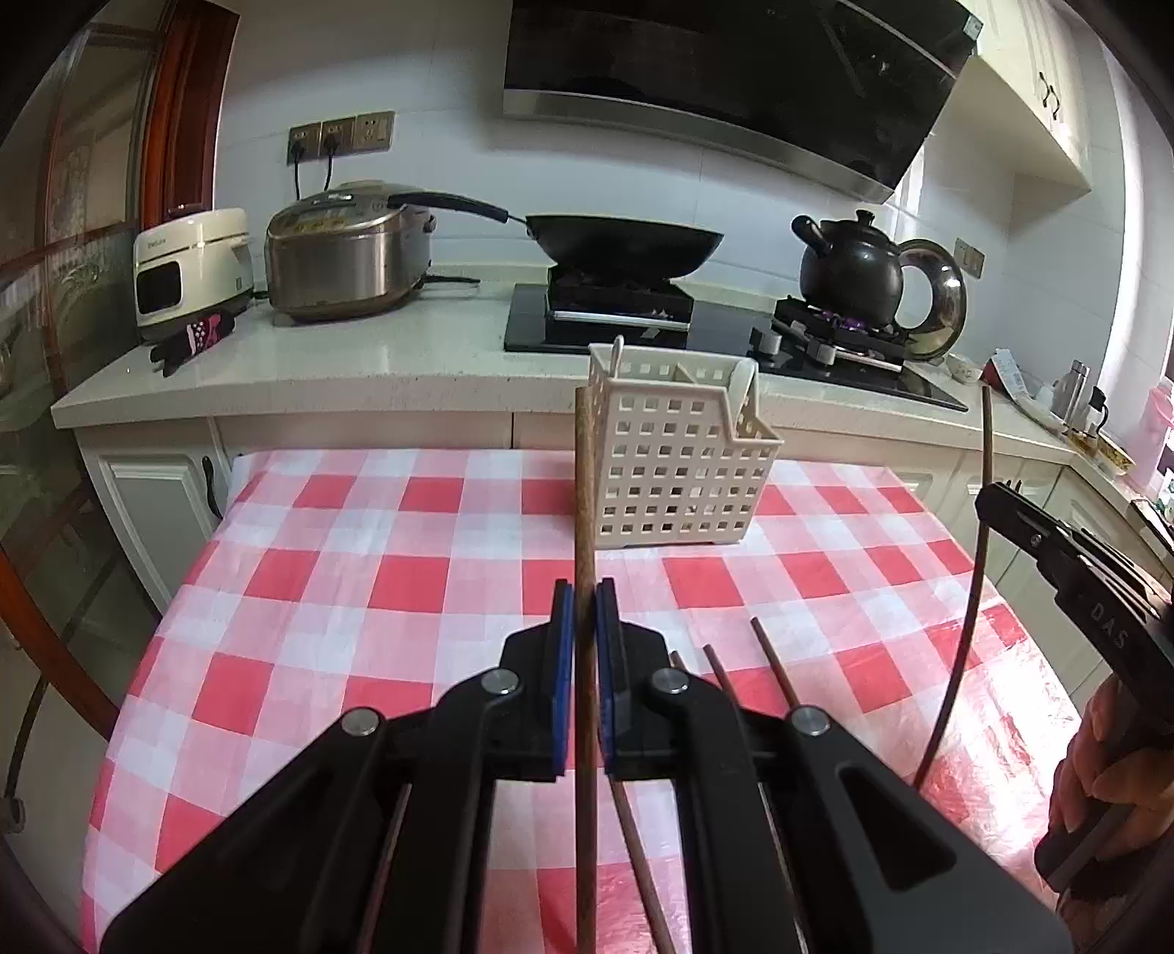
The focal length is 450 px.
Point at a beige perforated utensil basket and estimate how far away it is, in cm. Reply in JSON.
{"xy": [682, 468], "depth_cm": 33.4}
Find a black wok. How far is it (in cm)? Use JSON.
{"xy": [585, 243], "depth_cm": 55.8}
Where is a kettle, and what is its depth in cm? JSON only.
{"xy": [850, 273], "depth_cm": 62.3}
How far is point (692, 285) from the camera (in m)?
0.938
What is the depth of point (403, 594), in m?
0.301
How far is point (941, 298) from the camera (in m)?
0.720
